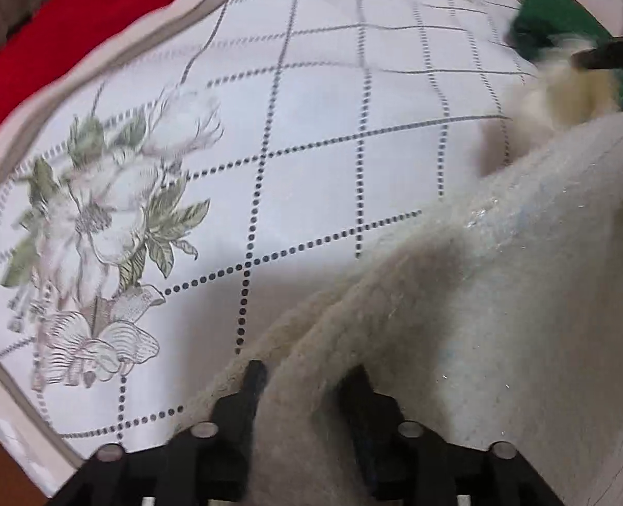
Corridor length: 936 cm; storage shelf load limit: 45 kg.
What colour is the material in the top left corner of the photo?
The material in the top left corner is red.

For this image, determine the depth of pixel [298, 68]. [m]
It's roughly 0.190 m from the lens.

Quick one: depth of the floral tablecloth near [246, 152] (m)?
Close to 0.165 m.

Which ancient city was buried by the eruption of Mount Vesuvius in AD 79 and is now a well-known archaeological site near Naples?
Pompeii

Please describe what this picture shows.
A black gripper is positioned at a fold of fuzzy, cream-coloured fabric lying on a white cloth printed with flowers and dotted lines.

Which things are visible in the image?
Gripper jaws, fuzzy fabric, patterned cloth, red material, green item

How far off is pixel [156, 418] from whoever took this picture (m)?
Estimated at 0.124 m.

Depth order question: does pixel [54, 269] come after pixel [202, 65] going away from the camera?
no

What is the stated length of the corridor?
The stated length of the corridor is 936 cm.

